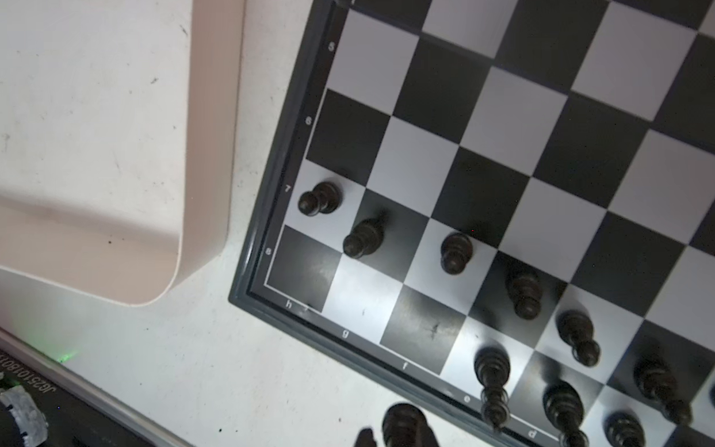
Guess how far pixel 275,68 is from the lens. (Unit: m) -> 0.18 m, roughly.
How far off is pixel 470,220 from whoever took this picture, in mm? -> Somewhere near 141 mm.
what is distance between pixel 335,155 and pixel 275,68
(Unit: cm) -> ~5 cm
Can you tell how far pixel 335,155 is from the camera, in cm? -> Its depth is about 15 cm.
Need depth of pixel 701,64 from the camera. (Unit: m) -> 0.11 m.
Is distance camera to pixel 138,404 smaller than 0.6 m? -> yes
